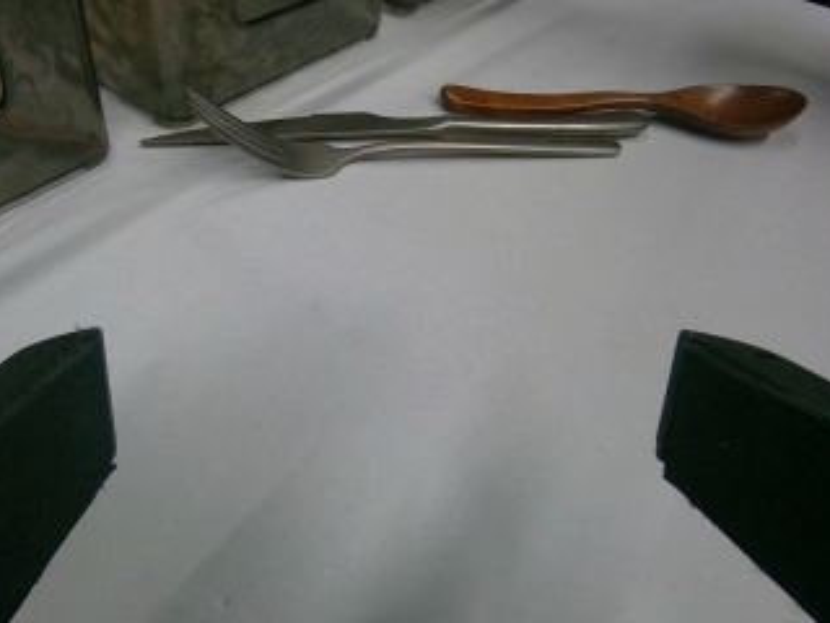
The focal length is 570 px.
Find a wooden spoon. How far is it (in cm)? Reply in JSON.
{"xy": [740, 110], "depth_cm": 26.8}
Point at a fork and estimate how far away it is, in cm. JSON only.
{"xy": [302, 159], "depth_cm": 21.9}
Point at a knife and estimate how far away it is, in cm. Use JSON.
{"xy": [335, 125], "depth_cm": 23.8}
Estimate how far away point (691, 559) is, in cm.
13.7
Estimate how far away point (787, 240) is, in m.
0.227
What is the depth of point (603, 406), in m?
0.163
